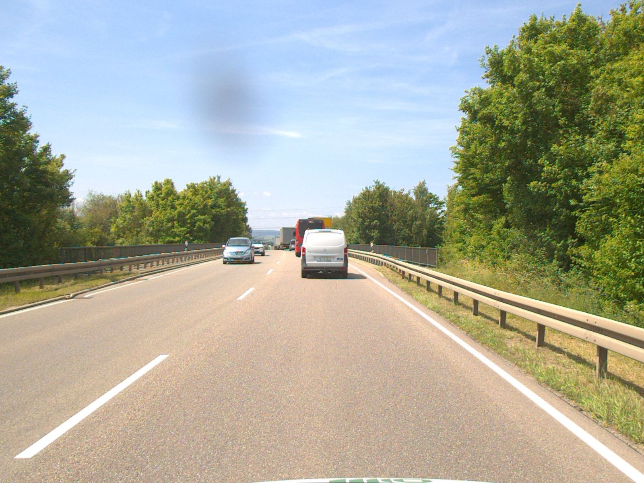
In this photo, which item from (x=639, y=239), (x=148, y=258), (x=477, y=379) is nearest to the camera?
(x=477, y=379)

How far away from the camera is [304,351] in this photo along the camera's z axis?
356 inches

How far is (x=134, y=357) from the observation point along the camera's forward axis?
27.7 feet

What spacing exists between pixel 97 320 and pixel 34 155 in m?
13.8

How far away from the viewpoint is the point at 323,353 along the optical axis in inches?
347

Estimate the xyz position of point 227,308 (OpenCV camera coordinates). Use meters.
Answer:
(-2.06, 1.40, 14.19)

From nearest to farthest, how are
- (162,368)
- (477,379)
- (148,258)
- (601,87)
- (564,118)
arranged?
(477,379)
(162,368)
(564,118)
(601,87)
(148,258)

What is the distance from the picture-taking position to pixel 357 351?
350 inches

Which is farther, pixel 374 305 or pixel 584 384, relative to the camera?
pixel 374 305

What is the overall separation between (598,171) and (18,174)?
2004cm

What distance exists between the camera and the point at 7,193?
80.7 ft

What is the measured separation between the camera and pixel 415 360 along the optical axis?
8277 mm

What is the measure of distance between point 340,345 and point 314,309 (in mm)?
4901

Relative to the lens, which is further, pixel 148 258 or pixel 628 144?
pixel 148 258

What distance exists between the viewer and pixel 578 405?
6.01 meters

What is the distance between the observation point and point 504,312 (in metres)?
11.4

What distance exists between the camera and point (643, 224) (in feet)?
40.7

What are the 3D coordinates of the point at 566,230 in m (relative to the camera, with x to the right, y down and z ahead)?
(6.41, -0.27, 16.78)

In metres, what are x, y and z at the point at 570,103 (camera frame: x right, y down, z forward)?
(6.28, -3.34, 16.23)

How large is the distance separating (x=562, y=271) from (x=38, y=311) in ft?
42.2

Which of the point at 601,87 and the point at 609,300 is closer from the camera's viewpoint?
the point at 609,300

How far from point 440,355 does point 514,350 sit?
1.08 meters

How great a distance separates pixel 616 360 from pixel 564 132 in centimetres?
922
